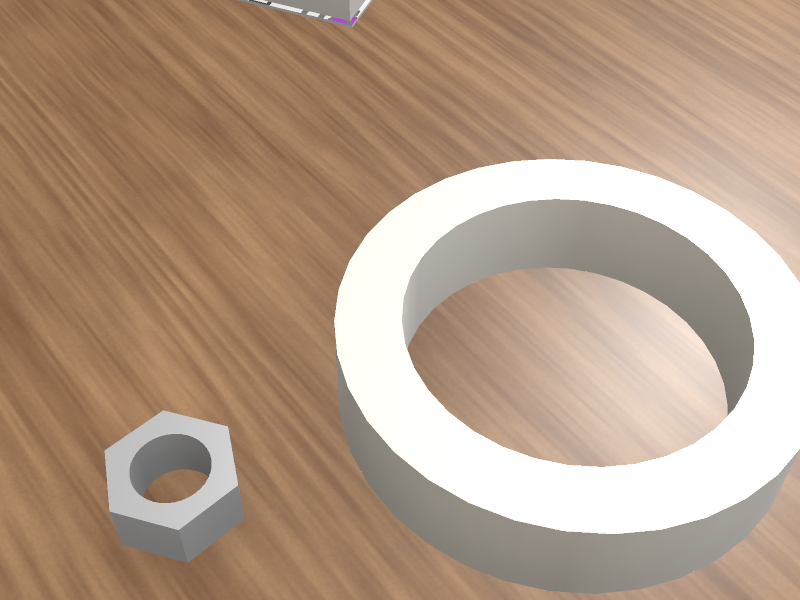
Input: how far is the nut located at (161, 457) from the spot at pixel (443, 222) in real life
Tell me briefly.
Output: Around 0.08 meters, point to point.
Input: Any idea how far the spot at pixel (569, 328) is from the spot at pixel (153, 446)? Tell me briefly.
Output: I get 0.10 meters.
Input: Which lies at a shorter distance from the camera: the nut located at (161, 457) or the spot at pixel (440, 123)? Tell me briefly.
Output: It looks like the nut located at (161, 457) is nearer.
